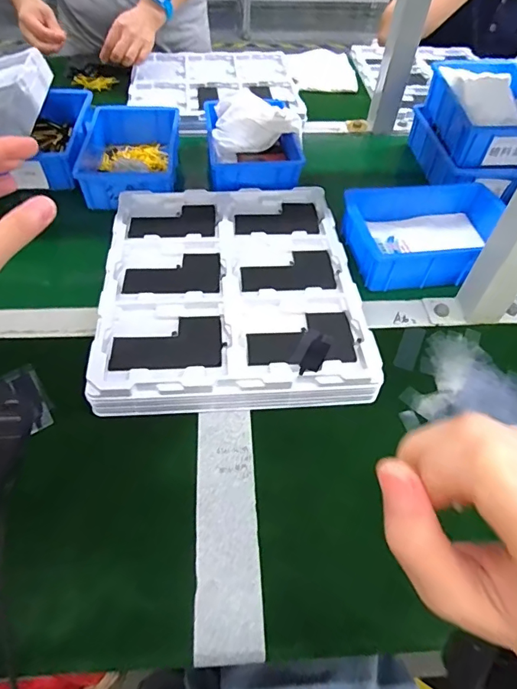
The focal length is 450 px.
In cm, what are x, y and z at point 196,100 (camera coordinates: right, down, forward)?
(-11.4, -44.9, 80.7)

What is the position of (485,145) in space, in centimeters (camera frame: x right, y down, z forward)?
(30.3, -26.8, 60.5)

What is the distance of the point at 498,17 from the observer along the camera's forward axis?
3.479ft

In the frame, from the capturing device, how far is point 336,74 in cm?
91.2

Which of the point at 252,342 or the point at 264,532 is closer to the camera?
the point at 264,532

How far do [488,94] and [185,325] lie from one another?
555mm

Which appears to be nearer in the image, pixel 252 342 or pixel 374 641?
pixel 374 641

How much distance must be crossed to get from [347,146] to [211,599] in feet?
2.357

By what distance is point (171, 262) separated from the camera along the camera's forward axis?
1.701ft

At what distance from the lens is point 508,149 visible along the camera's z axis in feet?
1.995

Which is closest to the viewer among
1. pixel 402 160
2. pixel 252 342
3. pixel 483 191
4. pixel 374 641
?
pixel 374 641

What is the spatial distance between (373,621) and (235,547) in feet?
0.368

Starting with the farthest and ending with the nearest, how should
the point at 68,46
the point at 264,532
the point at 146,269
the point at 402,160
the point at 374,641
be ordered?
the point at 68,46
the point at 402,160
the point at 146,269
the point at 264,532
the point at 374,641

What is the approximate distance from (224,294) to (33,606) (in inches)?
12.40

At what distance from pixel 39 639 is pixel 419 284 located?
0.504m

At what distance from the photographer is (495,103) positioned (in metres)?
0.636

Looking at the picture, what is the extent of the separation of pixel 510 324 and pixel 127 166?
545 mm

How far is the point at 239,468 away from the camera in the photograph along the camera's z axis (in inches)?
16.19

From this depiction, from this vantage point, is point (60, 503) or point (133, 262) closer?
point (60, 503)

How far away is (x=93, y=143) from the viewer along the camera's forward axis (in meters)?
0.686

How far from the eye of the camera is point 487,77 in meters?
0.661

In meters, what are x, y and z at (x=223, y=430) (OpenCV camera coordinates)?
(-0.034, 0.080, 0.431)

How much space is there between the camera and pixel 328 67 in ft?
3.016
